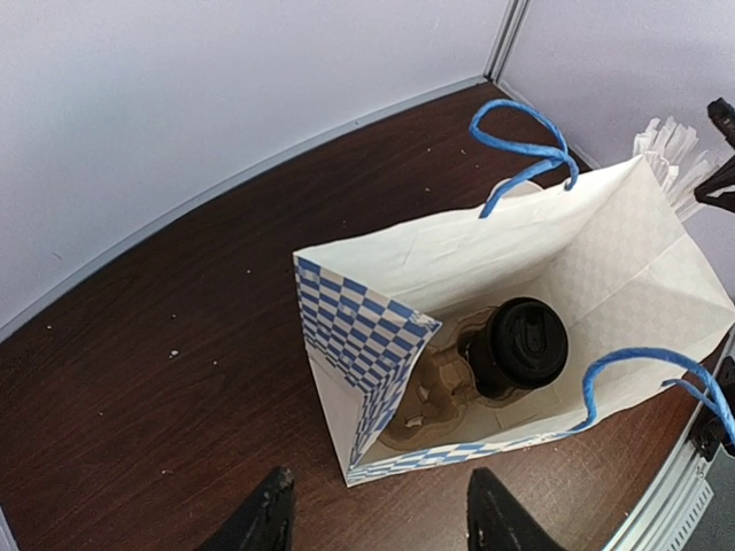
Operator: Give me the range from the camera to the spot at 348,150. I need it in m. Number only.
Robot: 0.576
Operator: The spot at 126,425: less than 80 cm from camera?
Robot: yes
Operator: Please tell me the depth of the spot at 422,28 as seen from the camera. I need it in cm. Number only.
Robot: 52.7
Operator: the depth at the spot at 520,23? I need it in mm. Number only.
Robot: 616
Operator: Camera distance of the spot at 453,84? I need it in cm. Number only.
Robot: 69.0
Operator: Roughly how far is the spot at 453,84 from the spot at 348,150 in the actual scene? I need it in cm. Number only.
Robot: 29.7
